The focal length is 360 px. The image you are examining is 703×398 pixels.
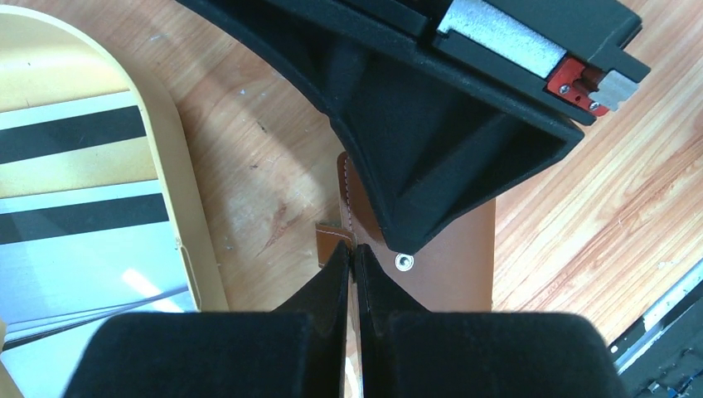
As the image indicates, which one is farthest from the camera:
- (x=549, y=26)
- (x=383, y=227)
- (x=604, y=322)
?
(x=604, y=322)

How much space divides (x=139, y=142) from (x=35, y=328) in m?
0.095

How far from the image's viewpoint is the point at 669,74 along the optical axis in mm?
194

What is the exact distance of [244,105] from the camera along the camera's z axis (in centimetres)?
16.1

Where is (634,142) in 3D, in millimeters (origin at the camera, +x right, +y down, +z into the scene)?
(155, -34, 199)

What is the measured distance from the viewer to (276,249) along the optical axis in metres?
0.177

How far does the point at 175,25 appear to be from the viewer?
150 mm

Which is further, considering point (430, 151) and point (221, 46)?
point (221, 46)

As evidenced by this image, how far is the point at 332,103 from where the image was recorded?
0.086 metres

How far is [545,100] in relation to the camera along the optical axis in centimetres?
8.1

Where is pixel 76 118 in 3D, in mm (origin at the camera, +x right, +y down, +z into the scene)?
(-115, -34, 144)

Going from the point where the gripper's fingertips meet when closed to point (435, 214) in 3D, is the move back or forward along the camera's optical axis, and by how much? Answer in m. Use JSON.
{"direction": "back", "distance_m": 0.023}

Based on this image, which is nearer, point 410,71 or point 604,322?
point 410,71

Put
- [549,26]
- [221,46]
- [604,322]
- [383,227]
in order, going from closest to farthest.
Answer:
[549,26]
[383,227]
[221,46]
[604,322]

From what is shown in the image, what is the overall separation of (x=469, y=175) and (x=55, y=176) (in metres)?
0.164

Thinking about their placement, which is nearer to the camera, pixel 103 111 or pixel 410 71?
pixel 410 71

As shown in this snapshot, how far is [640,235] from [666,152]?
4.9 cm

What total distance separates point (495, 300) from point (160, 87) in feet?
0.646

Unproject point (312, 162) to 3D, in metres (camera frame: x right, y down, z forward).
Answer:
(-0.021, -0.019, 0.171)

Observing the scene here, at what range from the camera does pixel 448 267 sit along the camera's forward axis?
0.175m

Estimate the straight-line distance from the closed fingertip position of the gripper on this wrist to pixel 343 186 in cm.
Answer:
2.7

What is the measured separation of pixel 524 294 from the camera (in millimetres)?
207

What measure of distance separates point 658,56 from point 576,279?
12.9 centimetres

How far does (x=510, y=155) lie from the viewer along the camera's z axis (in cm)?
10.4

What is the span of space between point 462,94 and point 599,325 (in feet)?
0.676

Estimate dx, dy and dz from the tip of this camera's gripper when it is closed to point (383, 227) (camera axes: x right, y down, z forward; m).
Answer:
(0.010, -0.009, -0.018)

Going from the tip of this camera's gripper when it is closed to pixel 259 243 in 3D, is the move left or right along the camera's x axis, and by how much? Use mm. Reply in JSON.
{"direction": "left", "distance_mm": 48}
